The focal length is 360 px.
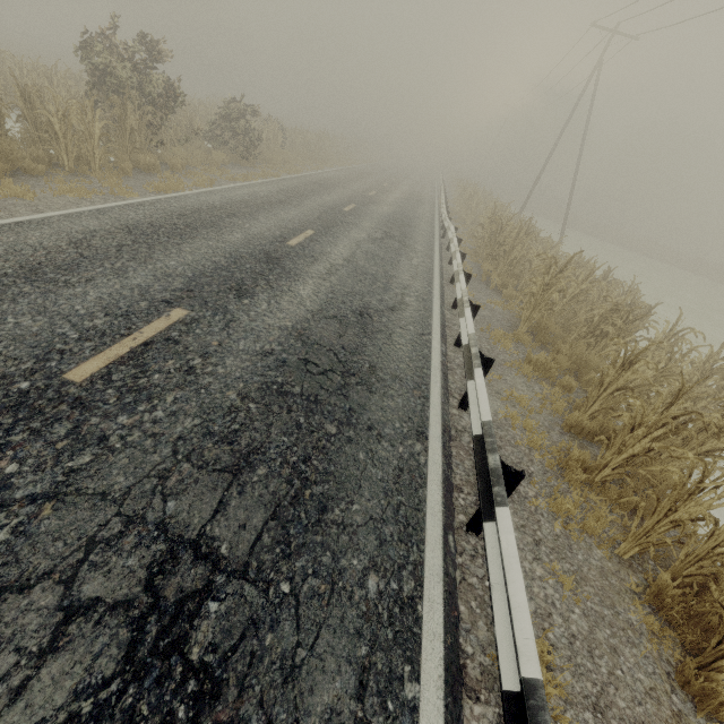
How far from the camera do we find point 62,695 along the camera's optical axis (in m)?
1.79

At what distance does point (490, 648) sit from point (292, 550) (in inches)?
65.9

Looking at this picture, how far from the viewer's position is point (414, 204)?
67.4ft

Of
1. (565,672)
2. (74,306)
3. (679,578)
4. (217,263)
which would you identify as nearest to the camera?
(565,672)

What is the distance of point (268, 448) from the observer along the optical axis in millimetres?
3414

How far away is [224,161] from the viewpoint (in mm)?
15578

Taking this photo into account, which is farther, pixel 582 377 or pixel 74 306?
pixel 582 377

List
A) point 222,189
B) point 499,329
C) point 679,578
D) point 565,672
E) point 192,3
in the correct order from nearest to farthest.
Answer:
point 565,672
point 679,578
point 499,329
point 222,189
point 192,3

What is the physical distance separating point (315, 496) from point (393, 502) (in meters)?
0.75

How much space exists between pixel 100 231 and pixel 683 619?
9288 millimetres

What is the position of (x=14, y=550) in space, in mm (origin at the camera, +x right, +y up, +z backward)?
(-2113, -1144, -2199)

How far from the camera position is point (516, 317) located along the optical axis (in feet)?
31.3

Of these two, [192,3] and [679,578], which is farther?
[192,3]

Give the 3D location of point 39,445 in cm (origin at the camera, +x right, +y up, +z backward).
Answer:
(-248, -64, -278)

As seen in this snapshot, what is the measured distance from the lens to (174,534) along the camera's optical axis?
2.55 m

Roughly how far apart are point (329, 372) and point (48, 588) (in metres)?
3.19

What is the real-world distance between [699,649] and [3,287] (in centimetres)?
801

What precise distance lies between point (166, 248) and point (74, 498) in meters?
5.04

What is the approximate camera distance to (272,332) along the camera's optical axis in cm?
507

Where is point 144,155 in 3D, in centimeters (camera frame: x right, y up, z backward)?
(-696, 659, -1156)

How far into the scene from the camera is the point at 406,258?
1052cm

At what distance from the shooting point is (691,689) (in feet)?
9.41

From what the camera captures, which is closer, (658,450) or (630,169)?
(658,450)
